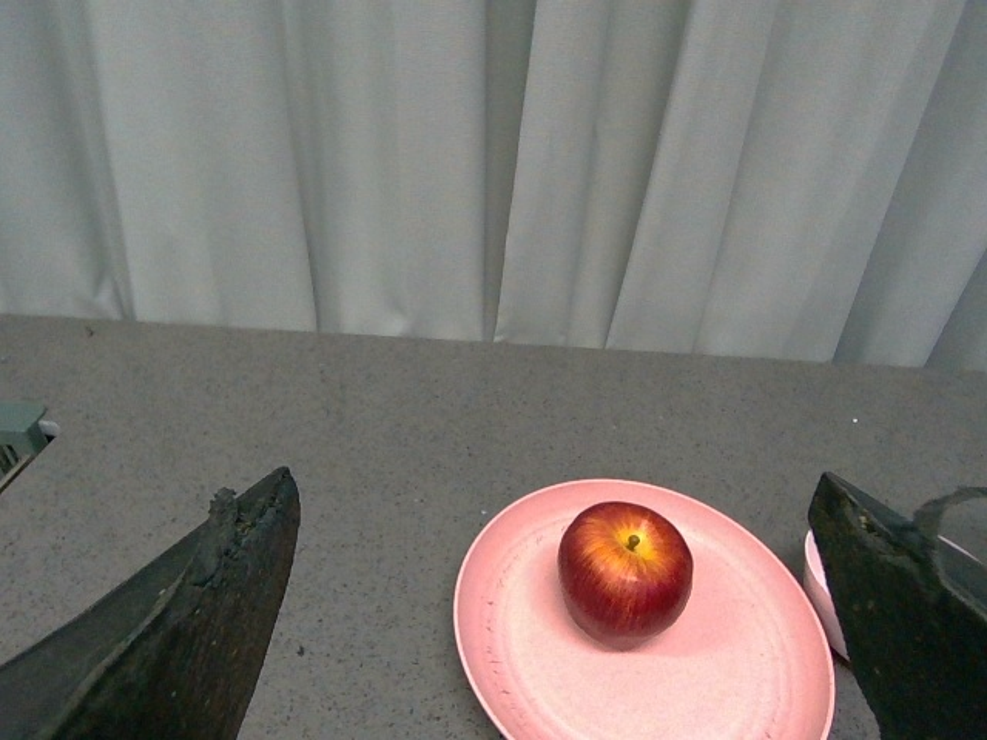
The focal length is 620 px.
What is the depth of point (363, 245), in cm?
64.9
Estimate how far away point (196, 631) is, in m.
0.071
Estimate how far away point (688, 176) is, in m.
0.583
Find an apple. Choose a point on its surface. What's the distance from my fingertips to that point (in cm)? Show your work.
Where the fingertips would meet: pixel (554, 491), depth ≈ 10.2 cm
Apple: pixel (625, 558), depth ≈ 35.5 cm
Forward = object depth - fingertip depth = 35.5 - 10.2 = 25.3 cm
Right of the fingertips ≈ 6.6 cm
Down from the fingertips ≈ 8.5 cm
Total distance = √(forward² + right² + down²) = √(25.3² + 6.6² + 8.5²) = 27.5 cm
